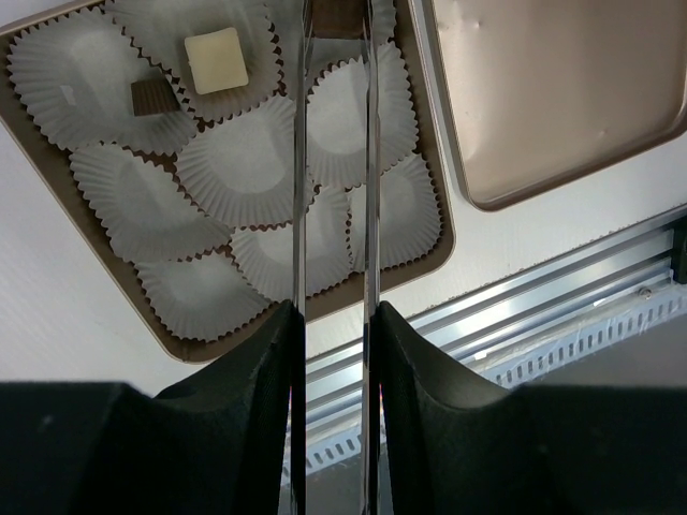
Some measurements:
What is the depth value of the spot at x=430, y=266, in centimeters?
~26.5 cm

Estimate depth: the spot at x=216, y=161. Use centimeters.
~22.7 cm

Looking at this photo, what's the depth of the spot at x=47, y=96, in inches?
~7.8 in

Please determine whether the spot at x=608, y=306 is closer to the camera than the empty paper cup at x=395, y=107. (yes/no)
No

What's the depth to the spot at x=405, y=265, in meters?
~0.275 m

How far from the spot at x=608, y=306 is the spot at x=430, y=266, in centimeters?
~23.5 cm

